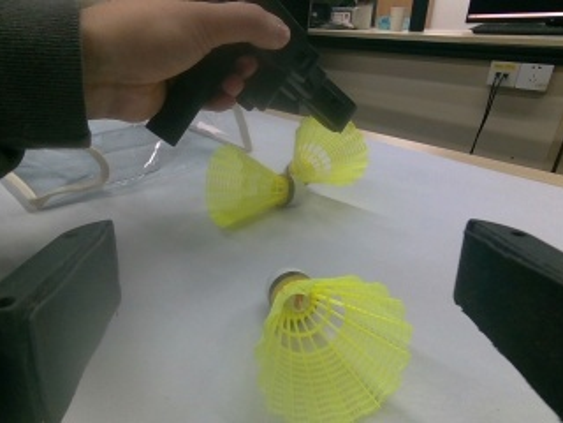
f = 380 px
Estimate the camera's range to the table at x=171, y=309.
8.4 in
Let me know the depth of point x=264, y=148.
18.3 in
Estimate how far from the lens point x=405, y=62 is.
61.8 in
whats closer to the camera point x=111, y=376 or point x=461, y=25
point x=111, y=376
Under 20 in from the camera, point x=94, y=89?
yes
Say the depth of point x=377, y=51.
64.2 in
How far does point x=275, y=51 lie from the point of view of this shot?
9.4 in
